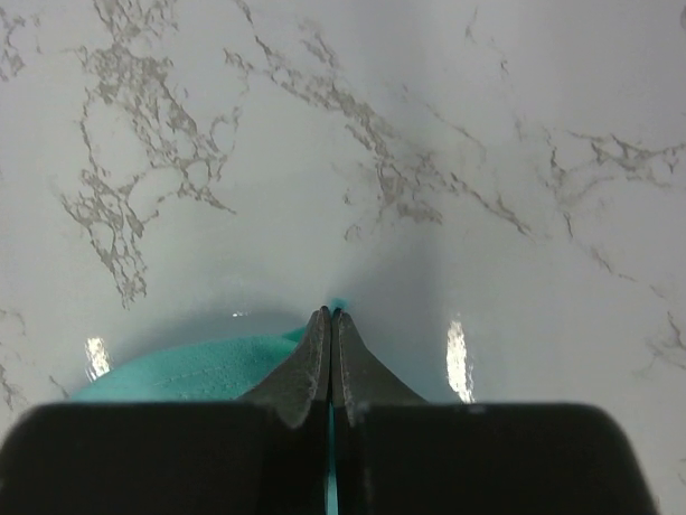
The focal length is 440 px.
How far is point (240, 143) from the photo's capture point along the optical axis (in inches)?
6.03

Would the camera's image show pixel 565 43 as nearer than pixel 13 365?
Yes

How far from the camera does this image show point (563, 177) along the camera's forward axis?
14.1 centimetres

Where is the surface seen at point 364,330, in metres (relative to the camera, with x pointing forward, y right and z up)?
(0.153, 0.007, -0.026)

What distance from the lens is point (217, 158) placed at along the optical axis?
15.5 centimetres

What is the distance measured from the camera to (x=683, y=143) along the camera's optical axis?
136 millimetres

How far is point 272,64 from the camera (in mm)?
149

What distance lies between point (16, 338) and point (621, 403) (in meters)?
0.226

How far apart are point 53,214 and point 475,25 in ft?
0.542

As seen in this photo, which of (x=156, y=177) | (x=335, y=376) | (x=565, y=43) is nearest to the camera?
(x=335, y=376)

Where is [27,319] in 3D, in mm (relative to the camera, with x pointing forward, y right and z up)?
(170, -125, -25)

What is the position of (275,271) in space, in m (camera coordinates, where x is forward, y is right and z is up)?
(0.155, -0.024, -0.005)

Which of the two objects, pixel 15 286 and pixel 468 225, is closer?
pixel 468 225

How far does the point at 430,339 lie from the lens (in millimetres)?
151

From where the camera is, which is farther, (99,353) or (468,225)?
(99,353)

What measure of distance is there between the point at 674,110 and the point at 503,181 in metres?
0.055

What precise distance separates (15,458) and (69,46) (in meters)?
0.173

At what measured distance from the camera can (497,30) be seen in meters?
0.140

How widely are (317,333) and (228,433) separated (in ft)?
0.294

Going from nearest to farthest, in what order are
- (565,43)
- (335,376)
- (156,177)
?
(335,376) → (565,43) → (156,177)

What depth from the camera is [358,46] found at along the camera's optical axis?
0.145 m

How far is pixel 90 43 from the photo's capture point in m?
0.157
